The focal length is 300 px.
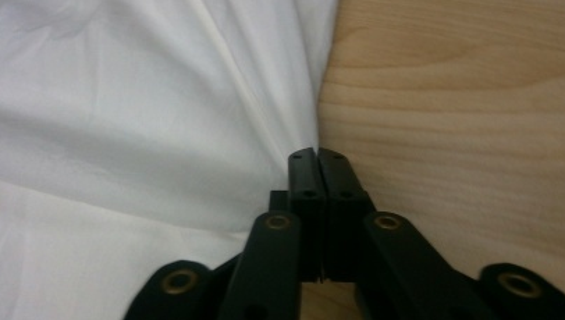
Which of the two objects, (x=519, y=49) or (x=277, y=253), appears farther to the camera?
(x=519, y=49)

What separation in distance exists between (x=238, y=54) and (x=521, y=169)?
13.5 cm

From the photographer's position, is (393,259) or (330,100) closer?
(393,259)

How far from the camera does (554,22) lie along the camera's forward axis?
0.439 feet

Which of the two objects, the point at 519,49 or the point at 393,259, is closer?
the point at 393,259

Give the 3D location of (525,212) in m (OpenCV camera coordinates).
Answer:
(0.089, 0.019, 0.109)

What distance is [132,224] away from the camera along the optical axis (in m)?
0.132

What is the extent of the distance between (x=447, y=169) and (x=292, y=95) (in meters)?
0.071

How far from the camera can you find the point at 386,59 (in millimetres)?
143

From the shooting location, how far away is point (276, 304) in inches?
1.99

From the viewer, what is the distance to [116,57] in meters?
0.178

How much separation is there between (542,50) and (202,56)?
160 millimetres

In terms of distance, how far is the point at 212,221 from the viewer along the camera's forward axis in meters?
0.125

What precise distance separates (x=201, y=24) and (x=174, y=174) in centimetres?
8.9

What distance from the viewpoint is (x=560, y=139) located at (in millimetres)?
115

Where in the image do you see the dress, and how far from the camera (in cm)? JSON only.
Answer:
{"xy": [130, 99], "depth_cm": 16.4}

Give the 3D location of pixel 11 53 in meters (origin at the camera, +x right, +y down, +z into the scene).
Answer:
(-0.173, -0.068, 0.194)

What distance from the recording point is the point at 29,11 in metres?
0.206
